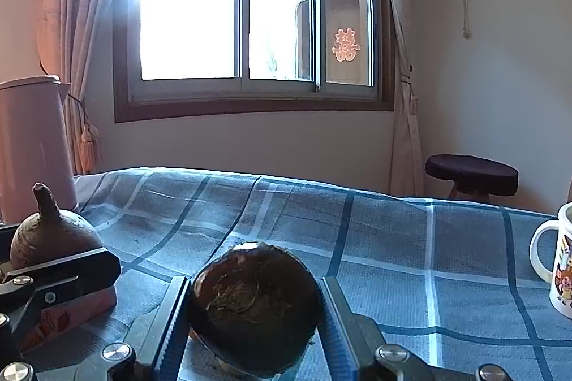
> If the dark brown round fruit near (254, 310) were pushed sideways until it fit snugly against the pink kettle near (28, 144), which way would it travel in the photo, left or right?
left
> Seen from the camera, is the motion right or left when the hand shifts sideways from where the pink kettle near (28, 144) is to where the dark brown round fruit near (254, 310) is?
right
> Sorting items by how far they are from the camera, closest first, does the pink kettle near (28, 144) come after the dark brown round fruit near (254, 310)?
yes
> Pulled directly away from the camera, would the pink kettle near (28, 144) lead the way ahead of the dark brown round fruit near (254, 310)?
yes
